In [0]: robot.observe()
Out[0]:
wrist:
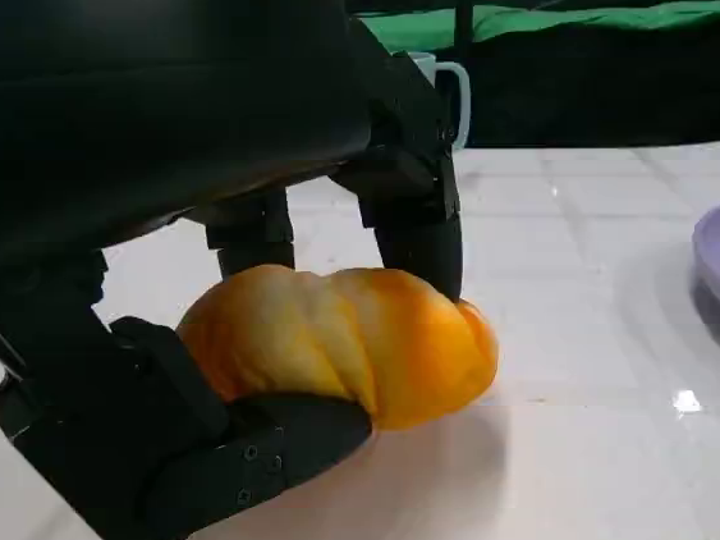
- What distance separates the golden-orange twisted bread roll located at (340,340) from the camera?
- 0.116 m
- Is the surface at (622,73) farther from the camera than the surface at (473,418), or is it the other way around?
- the surface at (622,73)
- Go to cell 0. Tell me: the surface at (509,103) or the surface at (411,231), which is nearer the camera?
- the surface at (411,231)
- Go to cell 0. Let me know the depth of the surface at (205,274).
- 0.302 m
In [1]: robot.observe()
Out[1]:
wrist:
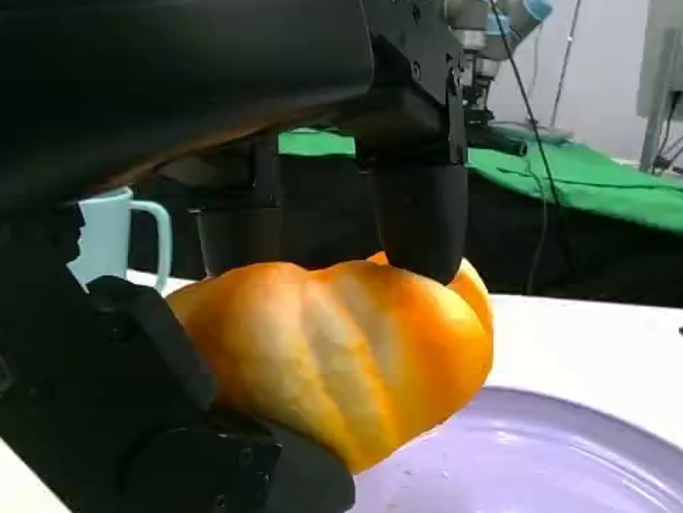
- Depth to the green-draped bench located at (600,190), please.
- 0.800 m
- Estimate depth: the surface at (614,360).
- 0.453 m
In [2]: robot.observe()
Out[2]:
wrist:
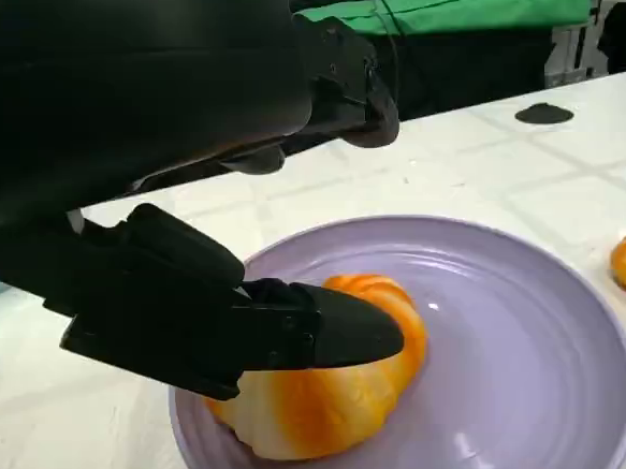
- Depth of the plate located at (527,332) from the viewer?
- 0.215 m
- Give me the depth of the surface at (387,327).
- 0.129 m
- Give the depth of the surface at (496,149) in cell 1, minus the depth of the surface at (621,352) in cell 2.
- 0.910 m
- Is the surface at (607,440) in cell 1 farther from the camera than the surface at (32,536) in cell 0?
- yes
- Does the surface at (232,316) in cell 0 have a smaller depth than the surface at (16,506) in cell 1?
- yes
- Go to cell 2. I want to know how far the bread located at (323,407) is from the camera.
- 0.156 m
